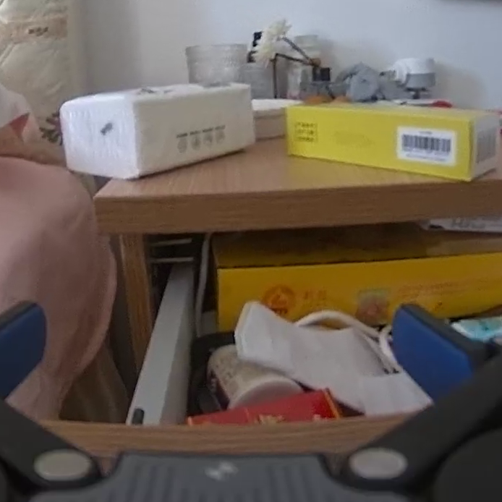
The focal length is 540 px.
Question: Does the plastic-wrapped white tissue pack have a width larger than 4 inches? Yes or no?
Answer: no

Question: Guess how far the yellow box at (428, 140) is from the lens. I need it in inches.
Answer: about 13.0 inches

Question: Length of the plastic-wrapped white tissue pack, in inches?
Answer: about 6.2 inches

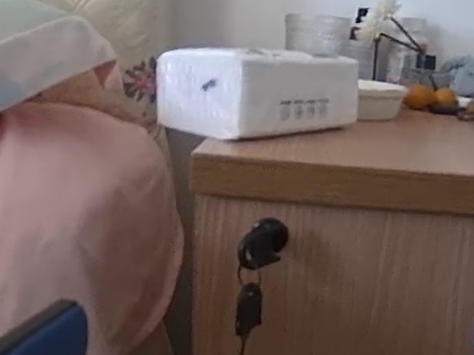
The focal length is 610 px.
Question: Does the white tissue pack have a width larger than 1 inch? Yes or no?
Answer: yes

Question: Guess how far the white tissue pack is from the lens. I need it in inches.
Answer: about 15.7 inches

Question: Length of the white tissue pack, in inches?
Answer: about 6.2 inches

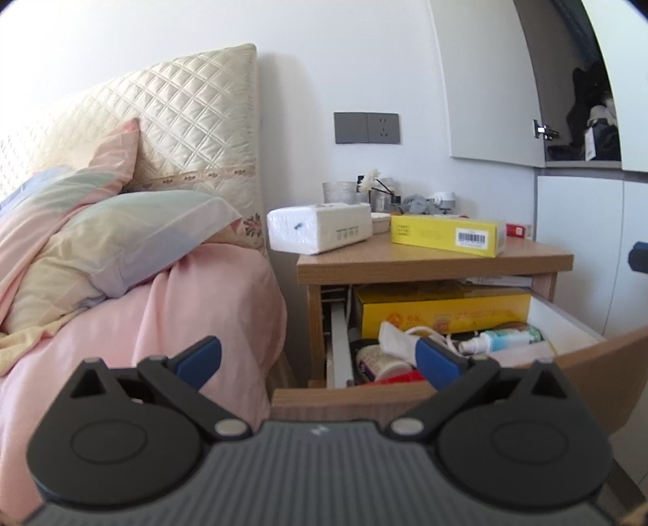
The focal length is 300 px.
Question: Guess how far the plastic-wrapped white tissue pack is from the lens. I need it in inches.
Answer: about 14.2 inches

